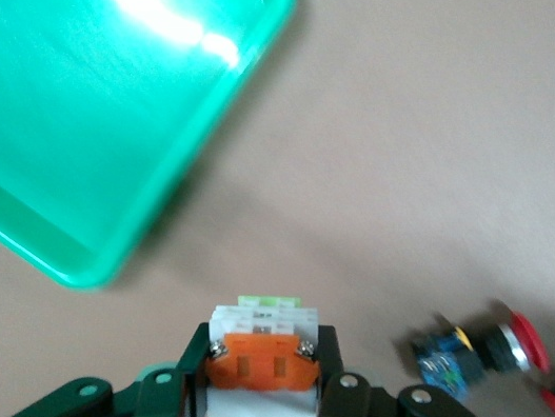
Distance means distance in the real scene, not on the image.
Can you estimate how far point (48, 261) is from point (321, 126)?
20.2 centimetres.
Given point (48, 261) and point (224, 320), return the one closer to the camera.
Point (224, 320).
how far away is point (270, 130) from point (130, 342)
18.9 centimetres.
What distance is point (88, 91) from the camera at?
27.7 centimetres.
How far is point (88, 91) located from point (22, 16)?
6.3 centimetres.
